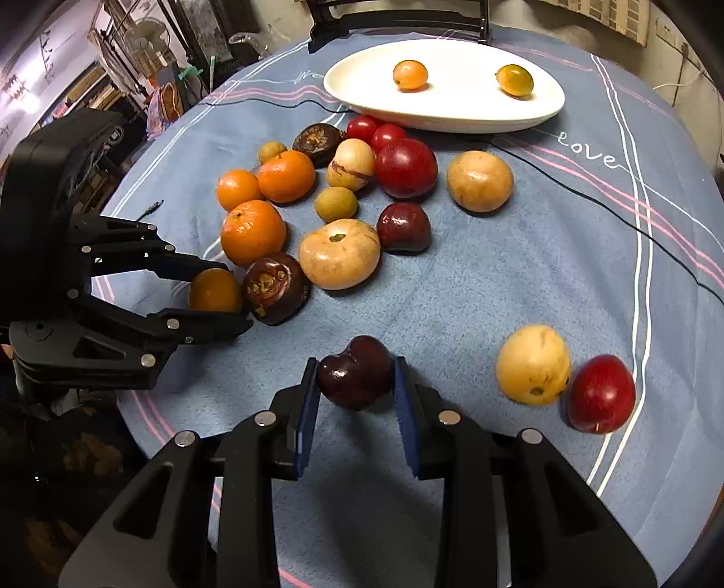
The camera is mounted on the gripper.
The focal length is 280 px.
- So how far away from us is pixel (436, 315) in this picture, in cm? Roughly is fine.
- 14 cm
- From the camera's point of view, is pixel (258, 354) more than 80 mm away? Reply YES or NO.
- YES
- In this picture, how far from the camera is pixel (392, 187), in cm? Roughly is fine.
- 17 cm
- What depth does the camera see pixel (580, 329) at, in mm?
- 118 mm
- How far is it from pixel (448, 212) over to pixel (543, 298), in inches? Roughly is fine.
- 3 in
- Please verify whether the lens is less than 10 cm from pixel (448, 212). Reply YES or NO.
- NO
